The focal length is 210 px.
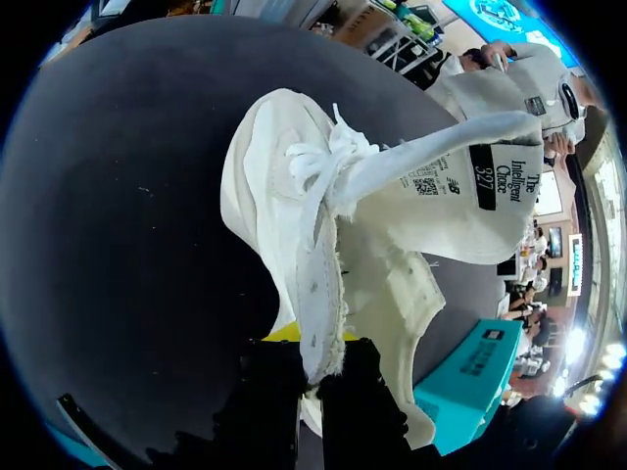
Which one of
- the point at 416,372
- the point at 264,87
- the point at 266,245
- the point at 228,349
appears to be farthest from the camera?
the point at 416,372

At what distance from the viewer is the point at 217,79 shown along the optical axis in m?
0.159

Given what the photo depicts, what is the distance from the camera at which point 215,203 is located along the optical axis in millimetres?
154

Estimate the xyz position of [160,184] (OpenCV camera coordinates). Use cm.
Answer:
(-12.4, -4.5, 13.3)

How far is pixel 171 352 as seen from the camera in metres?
0.121

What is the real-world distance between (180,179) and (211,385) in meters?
0.177

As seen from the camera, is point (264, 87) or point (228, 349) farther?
point (264, 87)

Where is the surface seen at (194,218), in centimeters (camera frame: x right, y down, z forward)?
(-9.3, -1.7, 14.5)

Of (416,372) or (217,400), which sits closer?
(217,400)

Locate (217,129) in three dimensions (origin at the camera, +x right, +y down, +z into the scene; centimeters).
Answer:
(-8.7, -10.2, 15.9)

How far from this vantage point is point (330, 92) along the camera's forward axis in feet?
0.755

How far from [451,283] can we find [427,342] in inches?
4.71

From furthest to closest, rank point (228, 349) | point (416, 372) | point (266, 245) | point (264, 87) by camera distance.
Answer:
point (416, 372)
point (264, 87)
point (228, 349)
point (266, 245)

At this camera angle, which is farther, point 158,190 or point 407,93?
point 407,93

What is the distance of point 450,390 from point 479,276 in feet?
1.093

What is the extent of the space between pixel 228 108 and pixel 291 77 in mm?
102

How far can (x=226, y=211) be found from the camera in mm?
132

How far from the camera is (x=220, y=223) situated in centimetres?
15.5

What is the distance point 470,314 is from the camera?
0.365 meters

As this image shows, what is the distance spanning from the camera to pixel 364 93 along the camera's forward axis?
0.265 metres

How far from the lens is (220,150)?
0.160m

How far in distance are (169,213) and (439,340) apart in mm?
420

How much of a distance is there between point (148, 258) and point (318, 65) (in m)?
0.327
